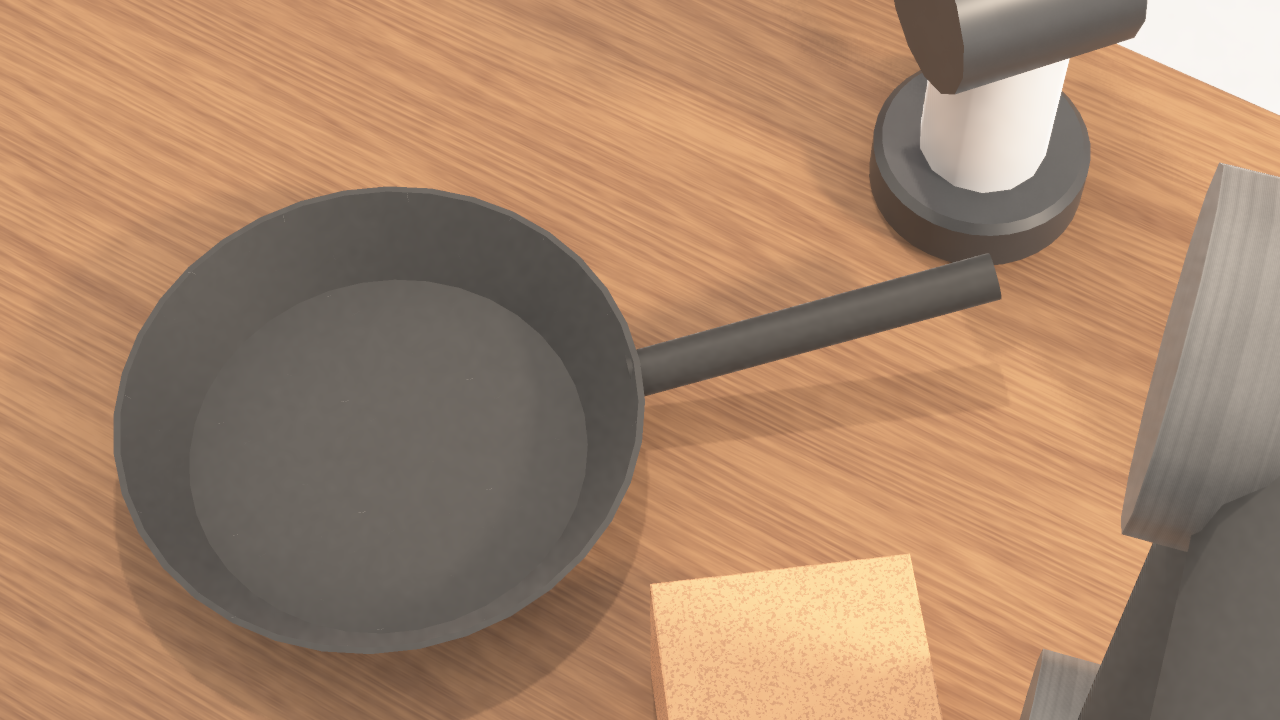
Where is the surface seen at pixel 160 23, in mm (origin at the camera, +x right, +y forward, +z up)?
(-250, 1230, 176)

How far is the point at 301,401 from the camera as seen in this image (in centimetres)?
111.3

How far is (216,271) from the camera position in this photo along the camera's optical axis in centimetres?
110.9

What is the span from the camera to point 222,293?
1115 mm

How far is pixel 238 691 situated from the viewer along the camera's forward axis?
3.428ft

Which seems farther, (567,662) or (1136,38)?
(1136,38)

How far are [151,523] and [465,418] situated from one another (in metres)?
0.155

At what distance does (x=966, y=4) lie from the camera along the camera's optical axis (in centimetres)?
99.5

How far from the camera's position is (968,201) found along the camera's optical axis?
3.703ft

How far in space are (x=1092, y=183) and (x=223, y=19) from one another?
0.456m

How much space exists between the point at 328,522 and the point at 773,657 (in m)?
0.242

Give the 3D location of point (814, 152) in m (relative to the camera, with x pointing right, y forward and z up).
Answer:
(0.088, 1.186, 0.104)

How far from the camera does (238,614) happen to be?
1020 millimetres

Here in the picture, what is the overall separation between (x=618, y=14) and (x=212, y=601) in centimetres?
39.5

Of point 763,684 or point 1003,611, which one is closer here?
point 763,684

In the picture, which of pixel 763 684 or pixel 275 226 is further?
pixel 275 226

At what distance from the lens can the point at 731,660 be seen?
0.947 metres
